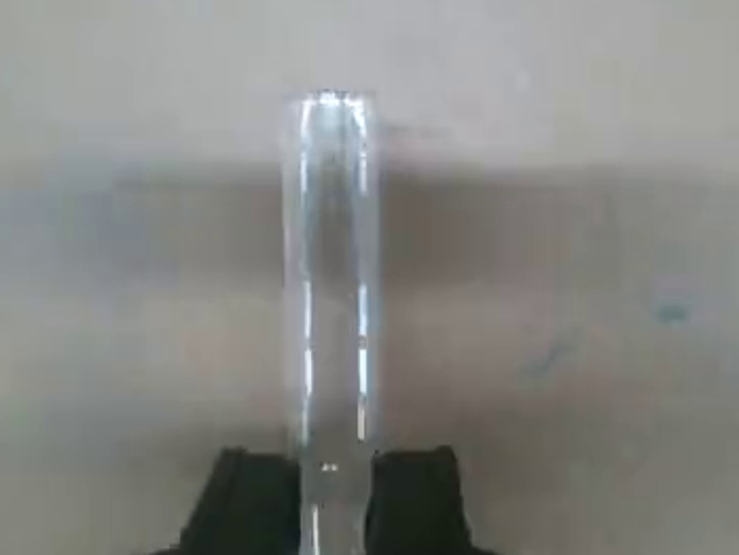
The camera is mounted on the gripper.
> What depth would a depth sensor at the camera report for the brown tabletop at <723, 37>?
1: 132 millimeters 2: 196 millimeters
2
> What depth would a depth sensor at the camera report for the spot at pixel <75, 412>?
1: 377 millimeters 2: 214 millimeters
2
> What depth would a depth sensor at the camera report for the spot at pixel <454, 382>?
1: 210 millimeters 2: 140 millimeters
1
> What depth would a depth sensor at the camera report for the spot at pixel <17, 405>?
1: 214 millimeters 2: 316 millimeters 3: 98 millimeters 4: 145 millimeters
1
